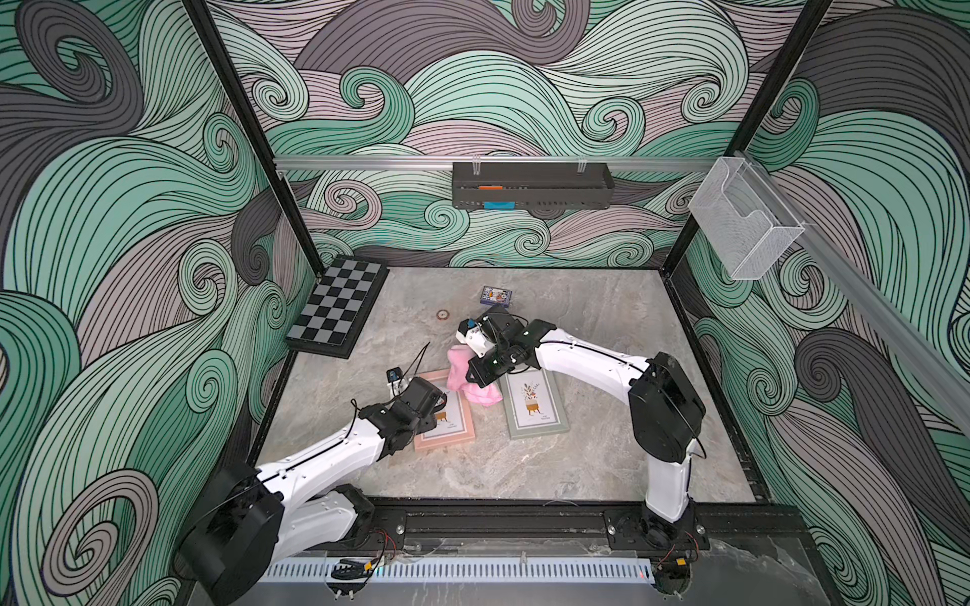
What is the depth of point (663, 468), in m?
0.561
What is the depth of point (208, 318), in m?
0.766
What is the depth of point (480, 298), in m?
1.141
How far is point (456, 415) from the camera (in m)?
0.904
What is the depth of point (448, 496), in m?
0.800
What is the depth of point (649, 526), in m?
0.653
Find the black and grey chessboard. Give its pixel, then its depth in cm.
(330, 323), 104.6 cm
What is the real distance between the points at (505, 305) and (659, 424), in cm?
68.0
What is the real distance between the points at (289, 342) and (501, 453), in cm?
65.0
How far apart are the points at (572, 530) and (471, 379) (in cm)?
37.2
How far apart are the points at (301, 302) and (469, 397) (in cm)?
65.5
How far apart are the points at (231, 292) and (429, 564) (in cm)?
72.0
